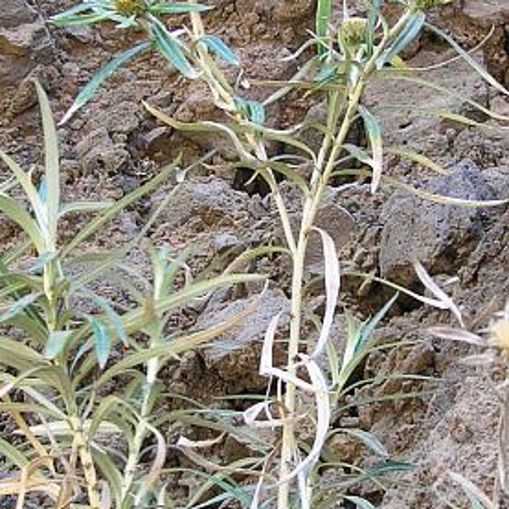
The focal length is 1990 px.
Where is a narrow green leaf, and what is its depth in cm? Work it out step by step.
Location: (50, 164)
Opposite edges: (37, 81), (52, 248)
Span in pixels = √((52 - 37)² + (248 - 81)²) = 168 px
True span ≈ 9.9 cm
Distance = focal length · true span / span in pixels = 1990 · 9.9 / 168 = 117.3 cm
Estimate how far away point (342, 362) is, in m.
1.295
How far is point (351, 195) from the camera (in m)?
1.783
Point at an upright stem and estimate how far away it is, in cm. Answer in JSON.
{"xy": [291, 438], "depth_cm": 120.1}
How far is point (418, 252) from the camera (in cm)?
161.3
